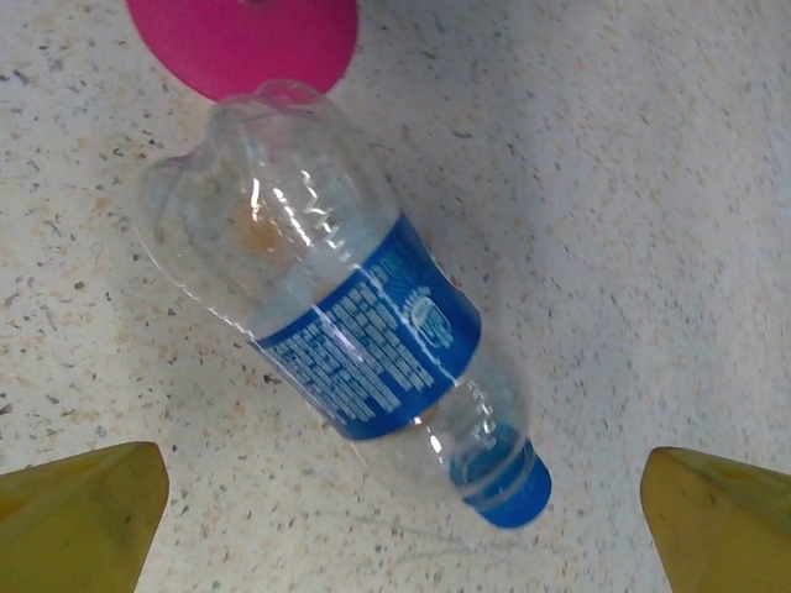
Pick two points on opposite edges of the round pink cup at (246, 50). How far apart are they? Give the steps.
Actual size ≈ 6.7 cm
Edge pixels: (150, 50), (354, 50)
Apparent size = 354 - 150 = 204 px
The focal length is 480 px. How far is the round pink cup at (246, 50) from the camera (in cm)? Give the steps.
Depth = focal length × actual size / apparent size = 480 × 6.7 / 204 = 15.8 cm
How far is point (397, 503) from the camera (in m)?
0.183
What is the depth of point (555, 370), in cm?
21.3
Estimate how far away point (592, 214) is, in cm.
22.0
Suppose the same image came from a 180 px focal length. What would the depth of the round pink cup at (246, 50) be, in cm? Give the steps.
Depth = focal length × actual size / apparent size = 180 × 6.7 / 204 = 5.9 cm
